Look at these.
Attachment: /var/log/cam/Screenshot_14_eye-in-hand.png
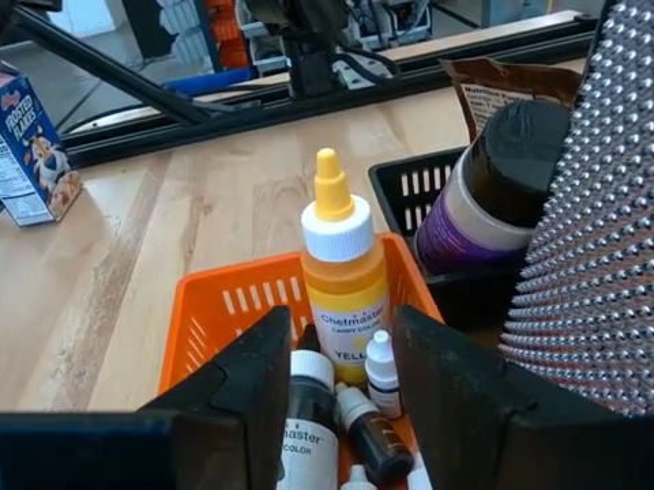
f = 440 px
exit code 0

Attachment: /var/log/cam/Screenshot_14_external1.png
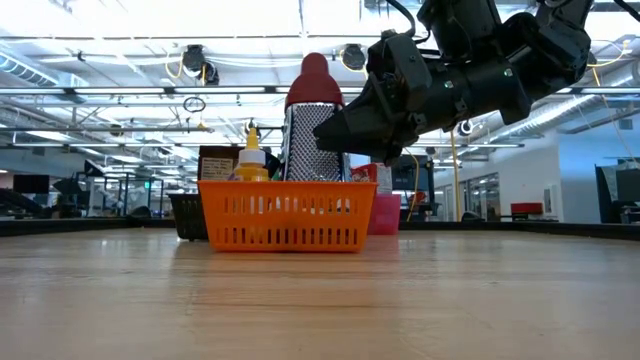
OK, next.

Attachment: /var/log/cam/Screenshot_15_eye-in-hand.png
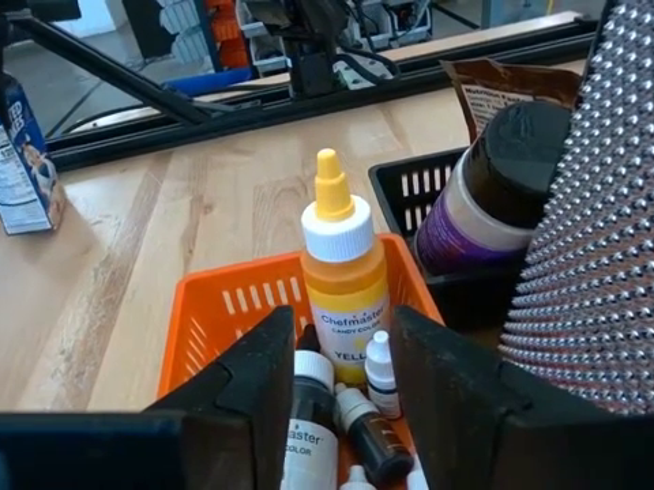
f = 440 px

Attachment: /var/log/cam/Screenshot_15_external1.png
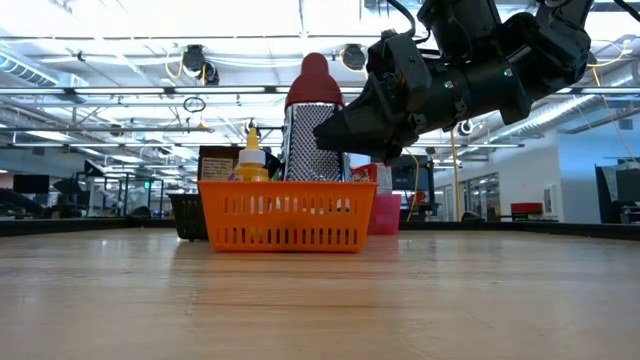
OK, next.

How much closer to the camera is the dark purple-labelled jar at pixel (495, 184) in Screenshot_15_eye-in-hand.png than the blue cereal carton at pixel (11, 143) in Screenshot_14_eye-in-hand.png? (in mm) 207
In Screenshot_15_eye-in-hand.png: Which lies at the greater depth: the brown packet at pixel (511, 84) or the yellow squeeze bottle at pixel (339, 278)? brown packet
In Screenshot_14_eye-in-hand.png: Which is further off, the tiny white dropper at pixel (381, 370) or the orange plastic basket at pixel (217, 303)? orange plastic basket
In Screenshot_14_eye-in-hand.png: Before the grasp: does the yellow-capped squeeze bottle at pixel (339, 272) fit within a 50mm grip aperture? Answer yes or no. Yes.
